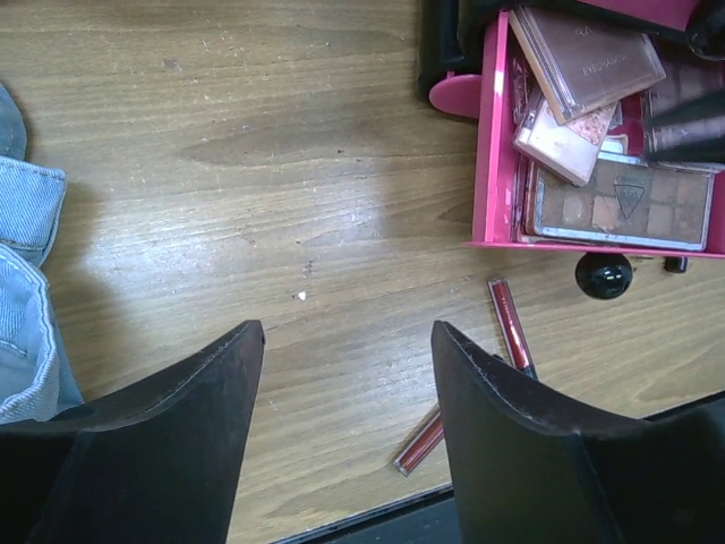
How distant is the surface at (92,40) from the surface at (119,139)? (Unit: centimeters) Tell me briefly.
The distance is about 6.2 centimeters.
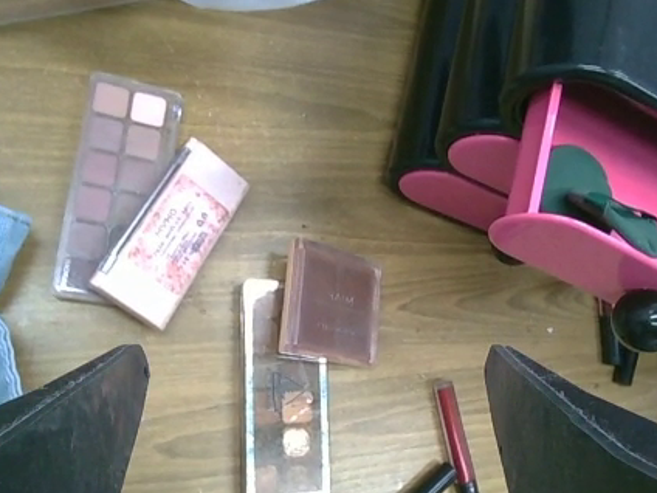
How distant is the surface at (262,372) from the surface at (166,324)? (Unit: centimeters) Tell me briefly.
The distance is about 6.1 centimeters.
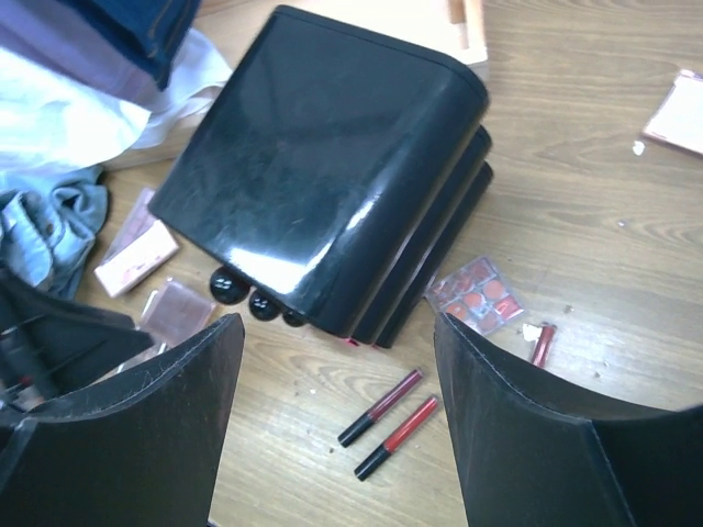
How distant is the surface at (250,113) from the surface at (638,169)? (Unit: centimeters) Tell me briefly.
The distance is about 34.5 centimeters.
